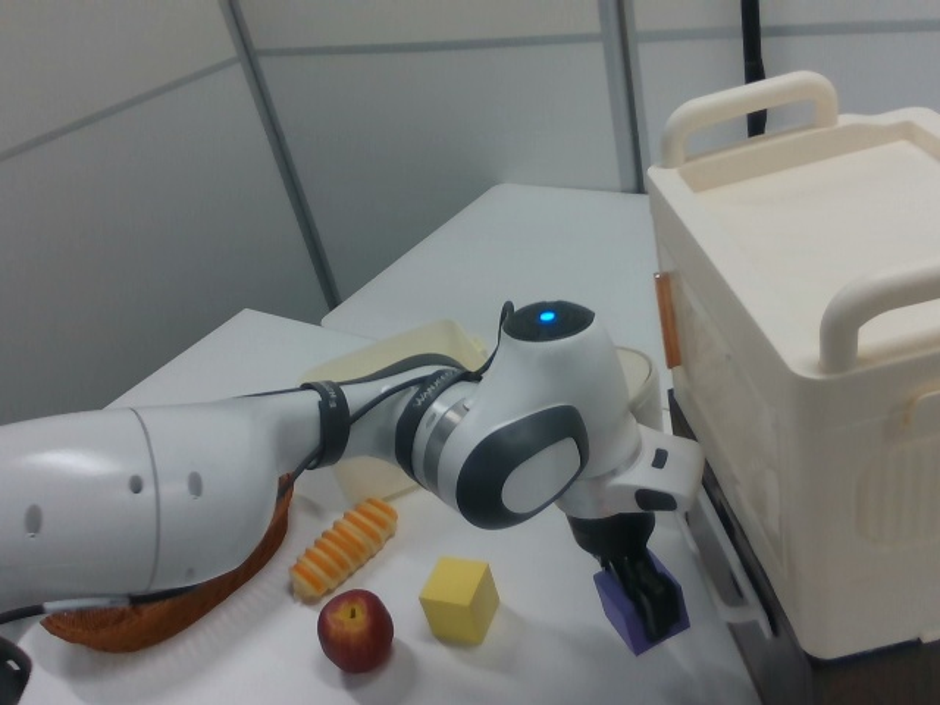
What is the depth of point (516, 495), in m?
0.641
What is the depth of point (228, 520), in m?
0.514
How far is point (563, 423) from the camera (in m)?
0.650
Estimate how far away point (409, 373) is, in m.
0.724
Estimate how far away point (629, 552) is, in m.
0.763
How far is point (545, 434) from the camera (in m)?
0.642
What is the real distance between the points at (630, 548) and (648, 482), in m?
0.087
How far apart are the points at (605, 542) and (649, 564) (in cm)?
4.9
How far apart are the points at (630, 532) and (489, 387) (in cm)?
20.0
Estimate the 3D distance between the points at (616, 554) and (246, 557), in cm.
34.5
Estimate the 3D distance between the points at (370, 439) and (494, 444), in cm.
12.5
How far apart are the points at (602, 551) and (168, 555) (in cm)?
39.3
